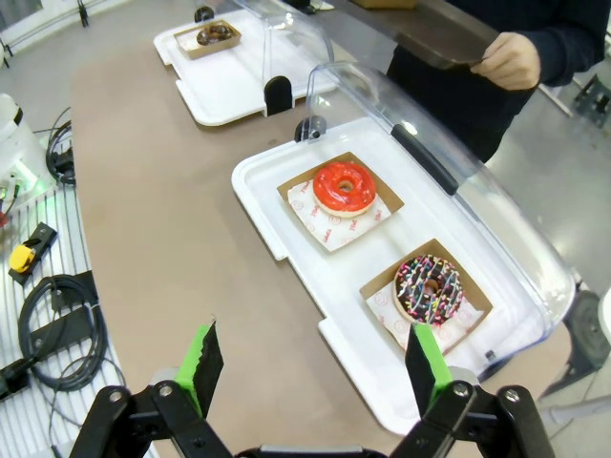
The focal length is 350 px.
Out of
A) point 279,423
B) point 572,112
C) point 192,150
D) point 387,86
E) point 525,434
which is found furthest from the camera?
point 572,112

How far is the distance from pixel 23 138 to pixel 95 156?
297 millimetres

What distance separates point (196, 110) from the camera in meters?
0.589

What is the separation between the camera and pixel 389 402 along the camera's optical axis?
0.367 metres

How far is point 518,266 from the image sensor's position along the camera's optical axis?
0.271 m

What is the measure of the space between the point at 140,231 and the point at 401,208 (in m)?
0.403

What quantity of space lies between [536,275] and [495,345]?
161mm

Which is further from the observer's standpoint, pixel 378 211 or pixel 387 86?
pixel 378 211

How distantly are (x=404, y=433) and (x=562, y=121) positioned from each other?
9.785 ft

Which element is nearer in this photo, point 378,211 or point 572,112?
point 378,211

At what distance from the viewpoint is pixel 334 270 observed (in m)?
0.462

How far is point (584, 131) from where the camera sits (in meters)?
2.182

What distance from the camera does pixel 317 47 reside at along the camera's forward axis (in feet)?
1.935

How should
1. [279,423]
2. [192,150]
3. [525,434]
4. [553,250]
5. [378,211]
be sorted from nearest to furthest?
[525,434] → [553,250] → [279,423] → [378,211] → [192,150]

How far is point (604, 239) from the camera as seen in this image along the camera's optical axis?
164.2 cm

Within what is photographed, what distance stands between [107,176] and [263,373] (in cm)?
43.1

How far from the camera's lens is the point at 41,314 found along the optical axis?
0.538m

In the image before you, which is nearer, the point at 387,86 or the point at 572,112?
the point at 387,86

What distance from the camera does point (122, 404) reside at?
3.24 inches

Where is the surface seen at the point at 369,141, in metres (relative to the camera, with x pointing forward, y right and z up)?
(0.593, 0.114, 0.169)

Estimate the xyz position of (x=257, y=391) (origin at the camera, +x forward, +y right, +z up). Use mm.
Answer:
(382, -58, -186)

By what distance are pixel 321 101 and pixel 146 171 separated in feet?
1.033

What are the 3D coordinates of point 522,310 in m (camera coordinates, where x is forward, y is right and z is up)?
(0.438, 0.324, -0.111)
